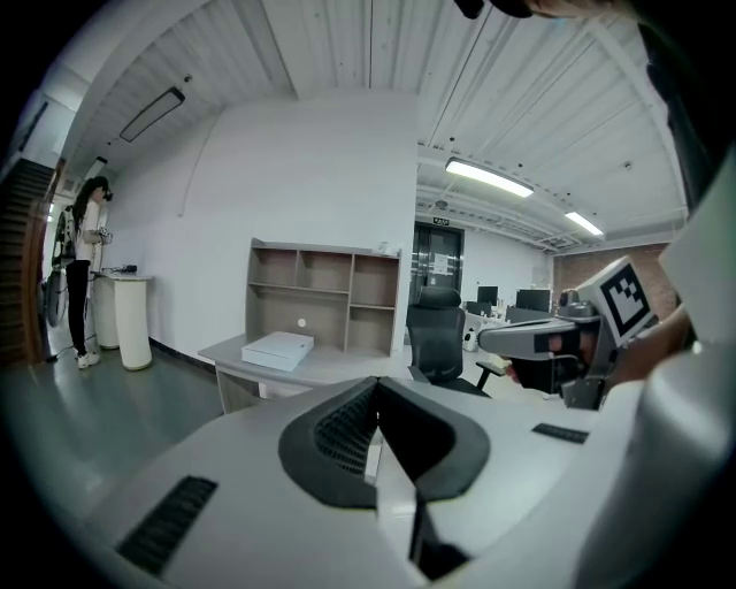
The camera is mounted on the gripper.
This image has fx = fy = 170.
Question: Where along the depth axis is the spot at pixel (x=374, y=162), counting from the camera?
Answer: 103.2 cm

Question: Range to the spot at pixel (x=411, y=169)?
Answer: 104.5 cm

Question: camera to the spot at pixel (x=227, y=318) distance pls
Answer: 106.2 cm

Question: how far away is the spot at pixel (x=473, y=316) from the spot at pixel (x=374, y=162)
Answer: 318.7 cm

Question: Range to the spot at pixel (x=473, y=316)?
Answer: 312.2 cm

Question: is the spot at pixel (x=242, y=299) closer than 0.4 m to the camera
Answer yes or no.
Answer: no

